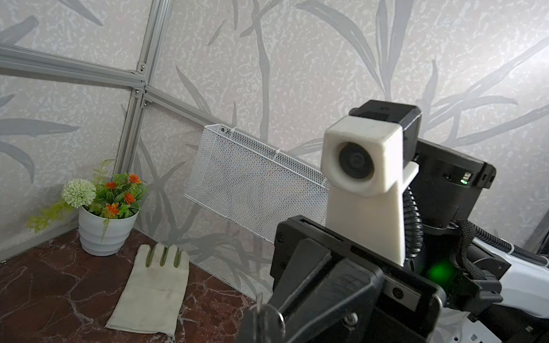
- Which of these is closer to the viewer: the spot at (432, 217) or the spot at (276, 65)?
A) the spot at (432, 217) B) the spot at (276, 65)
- A)
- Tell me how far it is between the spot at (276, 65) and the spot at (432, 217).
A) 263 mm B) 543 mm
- B)
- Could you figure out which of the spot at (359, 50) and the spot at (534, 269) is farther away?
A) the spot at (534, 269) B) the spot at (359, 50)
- B)
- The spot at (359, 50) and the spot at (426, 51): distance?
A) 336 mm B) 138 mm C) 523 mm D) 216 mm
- B)
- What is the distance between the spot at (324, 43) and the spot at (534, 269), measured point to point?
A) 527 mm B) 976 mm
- A)
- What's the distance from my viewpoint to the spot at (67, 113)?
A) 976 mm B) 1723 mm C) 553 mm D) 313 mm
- C)
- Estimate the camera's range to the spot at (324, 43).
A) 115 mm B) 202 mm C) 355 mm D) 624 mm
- D)
